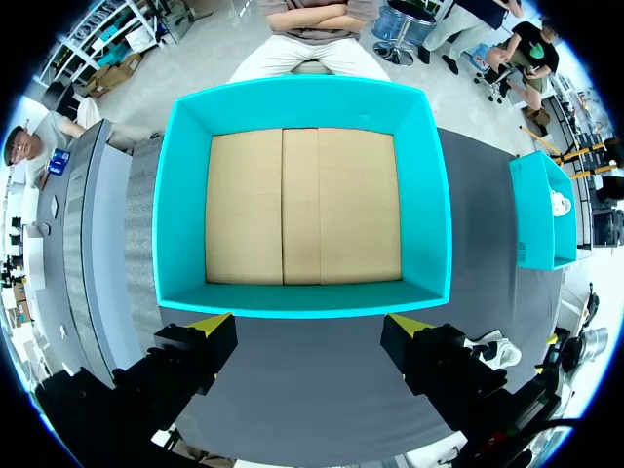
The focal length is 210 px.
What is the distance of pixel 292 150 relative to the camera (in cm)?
34.2

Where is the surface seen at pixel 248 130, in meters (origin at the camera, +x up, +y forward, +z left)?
(0.204, 0.337, 0.117)

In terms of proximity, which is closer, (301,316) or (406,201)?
(301,316)

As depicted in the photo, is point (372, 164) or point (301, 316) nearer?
point (301, 316)

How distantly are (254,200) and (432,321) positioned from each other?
420 millimetres

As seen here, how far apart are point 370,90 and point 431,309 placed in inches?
15.97

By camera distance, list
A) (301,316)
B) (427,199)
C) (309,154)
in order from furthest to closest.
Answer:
(309,154)
(427,199)
(301,316)

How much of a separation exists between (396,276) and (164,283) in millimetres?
369

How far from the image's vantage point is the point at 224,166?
34.1cm

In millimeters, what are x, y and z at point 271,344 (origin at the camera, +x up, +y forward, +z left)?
(-197, 344, 72)

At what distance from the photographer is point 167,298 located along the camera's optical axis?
216 millimetres

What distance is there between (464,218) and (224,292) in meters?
0.476

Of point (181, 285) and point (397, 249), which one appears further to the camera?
point (397, 249)

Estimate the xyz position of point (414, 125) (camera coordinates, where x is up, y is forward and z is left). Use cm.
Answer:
(17.5, 25.3, -16.1)

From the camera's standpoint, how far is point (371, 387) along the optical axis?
1.132 ft

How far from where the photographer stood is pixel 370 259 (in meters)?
0.343

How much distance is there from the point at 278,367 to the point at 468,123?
1763 mm

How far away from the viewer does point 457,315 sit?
1.143 ft

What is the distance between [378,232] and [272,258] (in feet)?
0.614

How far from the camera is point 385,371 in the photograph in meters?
0.346

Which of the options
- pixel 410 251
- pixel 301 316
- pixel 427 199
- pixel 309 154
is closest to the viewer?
pixel 301 316

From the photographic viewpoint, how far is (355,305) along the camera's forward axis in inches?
8.72

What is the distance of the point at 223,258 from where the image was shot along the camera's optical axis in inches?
13.36
